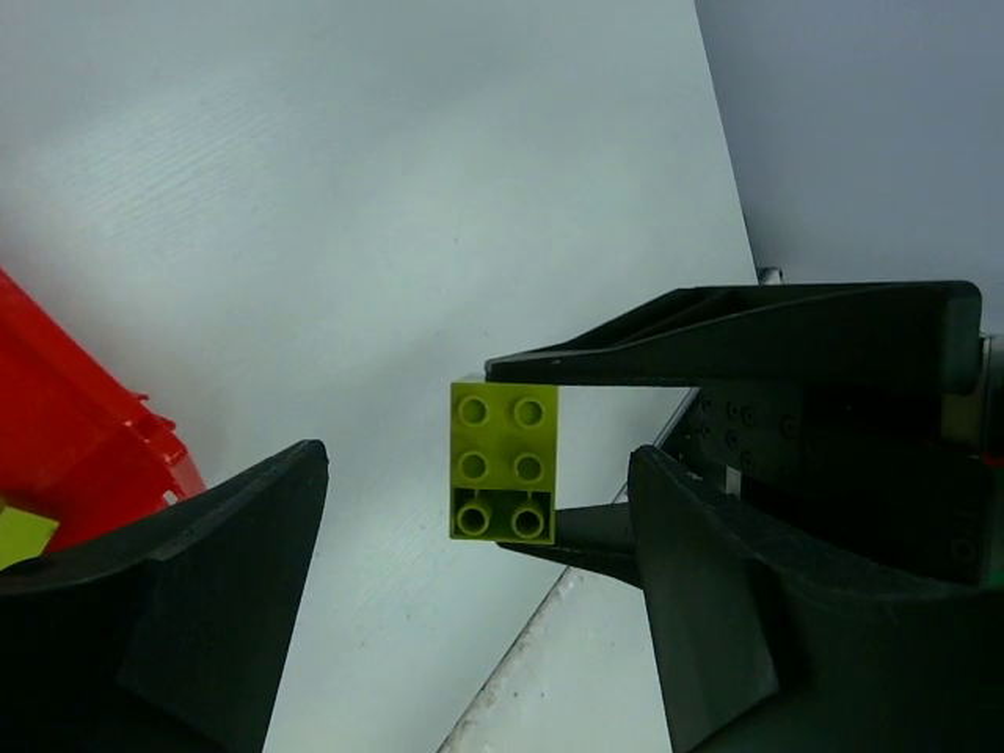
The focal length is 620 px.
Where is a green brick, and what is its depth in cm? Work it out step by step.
Pixel: (504, 424)
Edges: (500, 542), (504, 385)
Size in the image = √((504 - 500)² + (542 - 385)²) = 157 px
Actual size ≈ 4.6 cm
Depth = focal length × actual size / size in the image = 620 × 4.6 / 157 = 18.2 cm
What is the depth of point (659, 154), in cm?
56.2
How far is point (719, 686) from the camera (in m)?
0.087
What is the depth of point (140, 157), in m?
0.272
